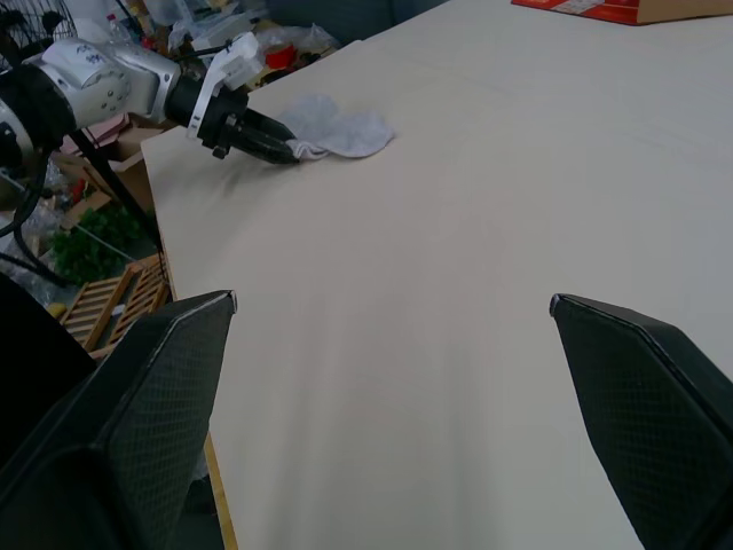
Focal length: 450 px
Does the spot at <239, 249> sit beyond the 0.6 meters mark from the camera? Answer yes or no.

No

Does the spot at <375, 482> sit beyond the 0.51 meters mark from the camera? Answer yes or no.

No

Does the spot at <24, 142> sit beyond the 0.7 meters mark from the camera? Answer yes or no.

No

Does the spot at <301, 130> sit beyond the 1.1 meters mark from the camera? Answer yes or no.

No

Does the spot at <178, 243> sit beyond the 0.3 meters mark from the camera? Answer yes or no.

Yes

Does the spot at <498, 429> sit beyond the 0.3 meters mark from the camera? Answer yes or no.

No

